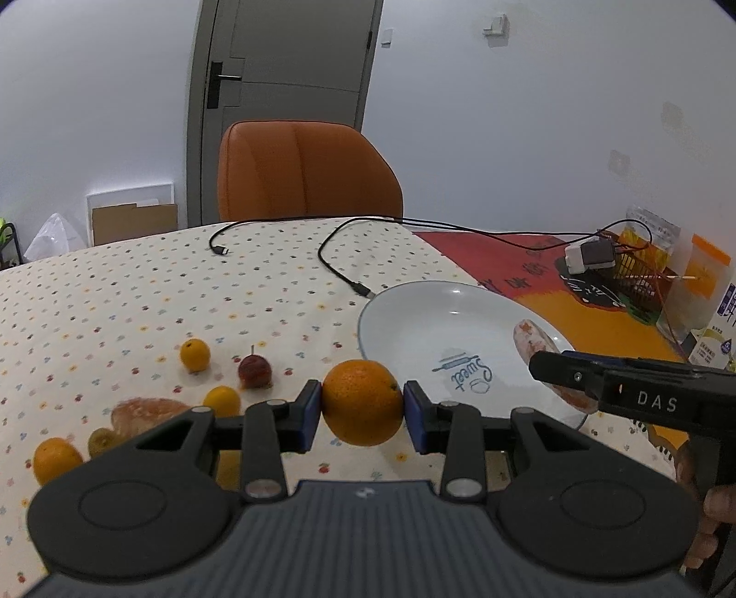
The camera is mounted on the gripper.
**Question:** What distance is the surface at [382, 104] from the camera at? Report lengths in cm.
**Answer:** 146.0 cm

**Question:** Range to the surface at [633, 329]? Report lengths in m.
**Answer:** 0.435 m

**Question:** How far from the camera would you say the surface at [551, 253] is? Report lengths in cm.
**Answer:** 64.6 cm

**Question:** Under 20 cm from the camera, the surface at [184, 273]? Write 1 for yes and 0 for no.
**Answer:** 0

